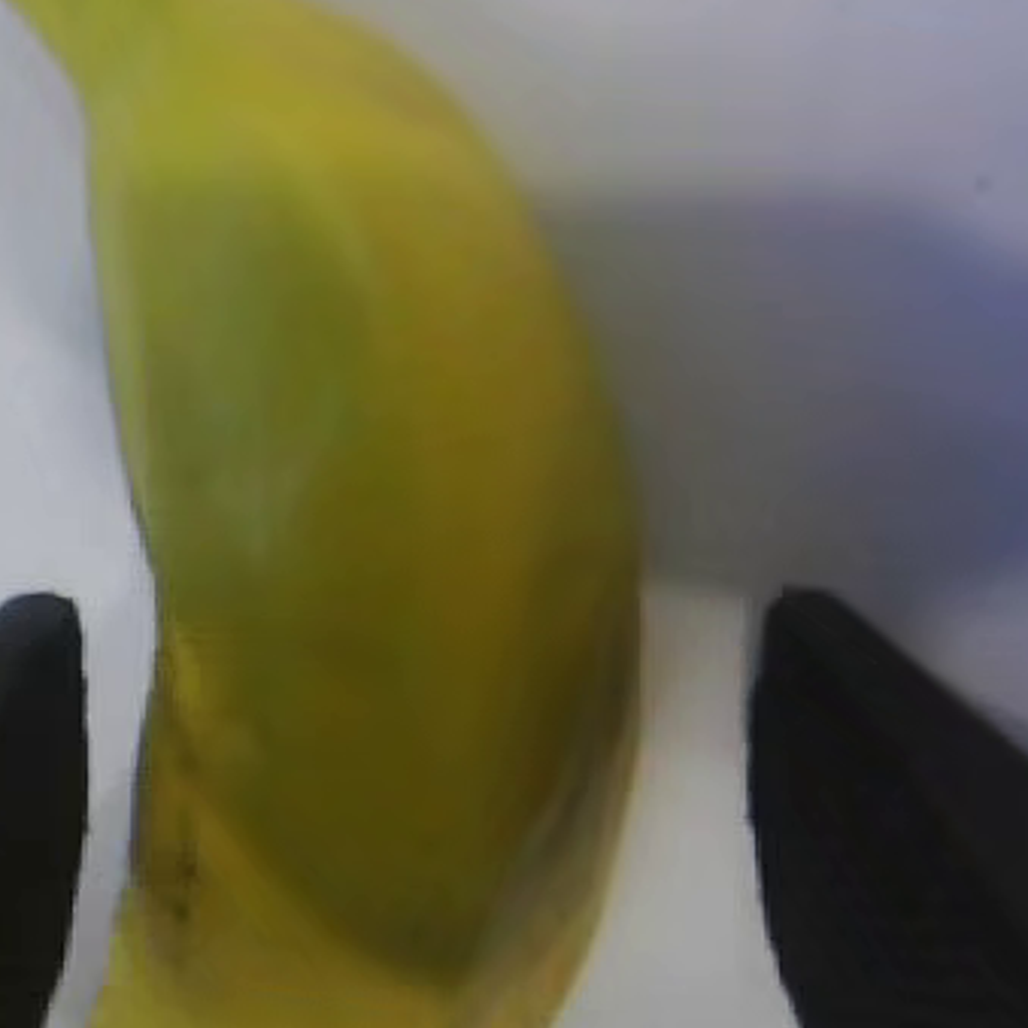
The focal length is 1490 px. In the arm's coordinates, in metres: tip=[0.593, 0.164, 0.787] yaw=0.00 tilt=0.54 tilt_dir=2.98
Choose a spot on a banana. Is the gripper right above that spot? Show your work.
Banana: pixel (335, 538)
Spot straight below the gripper: (424, 697)
Offset right in the image ≈ 0.003 m
Offset up in the image ≈ 0.022 m
Image right, in the arm's axes = (cos(yaw), sin(yaw)) = (cos(0.00), sin(0.00)) = (1.000, 0.000)
Image up, in the arm's axes = (-sin(yaw), cos(yaw)) = (0.000, 1.000)
Move = offset right · image right + offset up · image up = 0.003 · (1.000, 0.000) + 0.022 · (0.000, 1.000) = (0.003, 0.022) m
New position = tip + move = (0.593, 0.164) + (0.003, 0.022) = (0.596, 0.186) m
Distance to move = √(0.003² + 0.022²) = 0.022 m
Lined up (within 0.02 m)? 0.022 ≥ 0.02, so no
